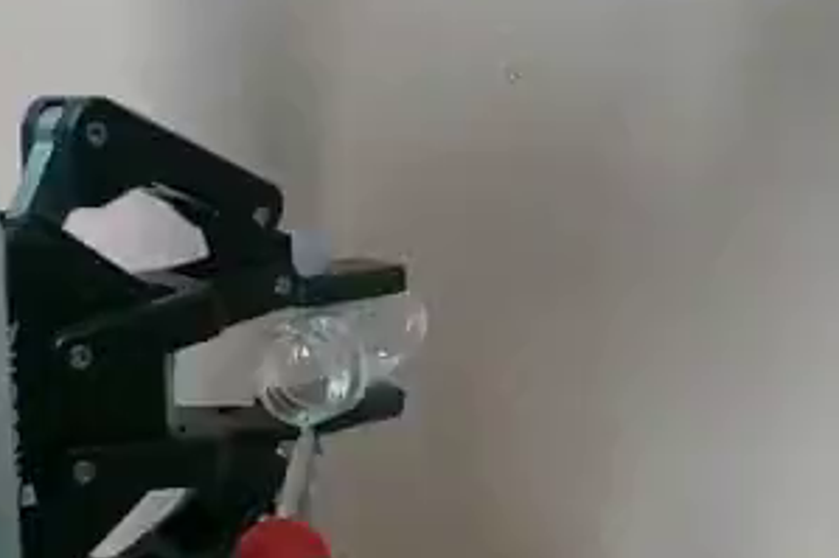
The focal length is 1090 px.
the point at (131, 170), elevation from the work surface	214 mm
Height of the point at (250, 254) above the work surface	182 mm
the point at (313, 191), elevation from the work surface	0 mm
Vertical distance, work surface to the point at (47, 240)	234 mm
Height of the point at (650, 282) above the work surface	0 mm
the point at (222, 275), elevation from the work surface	191 mm
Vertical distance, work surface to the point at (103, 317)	226 mm
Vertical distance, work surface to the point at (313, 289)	167 mm
